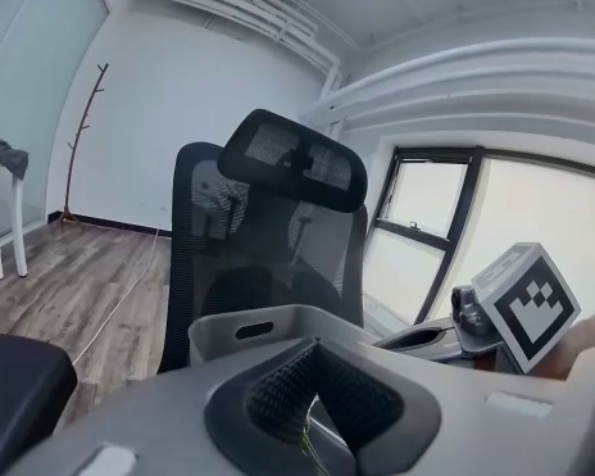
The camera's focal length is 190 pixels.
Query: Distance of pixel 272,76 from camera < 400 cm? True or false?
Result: true
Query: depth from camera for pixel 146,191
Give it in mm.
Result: The depth is 1866 mm.
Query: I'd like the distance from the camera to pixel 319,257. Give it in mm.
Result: Somewhere near 460 mm.
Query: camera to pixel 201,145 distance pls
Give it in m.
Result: 0.395 m or so.
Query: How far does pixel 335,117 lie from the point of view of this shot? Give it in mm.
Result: Depth: 2070 mm.
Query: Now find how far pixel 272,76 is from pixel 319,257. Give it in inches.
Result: roughly 103.1 in
